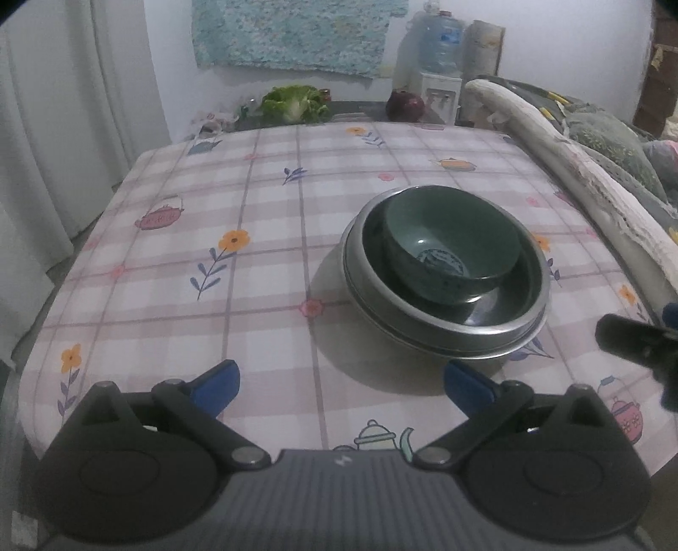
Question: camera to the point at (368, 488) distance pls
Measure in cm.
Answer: About 5.0 centimeters

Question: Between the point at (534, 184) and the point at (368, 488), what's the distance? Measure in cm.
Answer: About 54.9 centimeters

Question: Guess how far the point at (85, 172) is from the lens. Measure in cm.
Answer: About 109.6 centimeters

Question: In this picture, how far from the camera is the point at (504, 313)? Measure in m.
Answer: About 0.232 meters

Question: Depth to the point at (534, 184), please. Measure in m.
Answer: About 0.441 meters

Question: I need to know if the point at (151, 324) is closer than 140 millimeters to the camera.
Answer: No

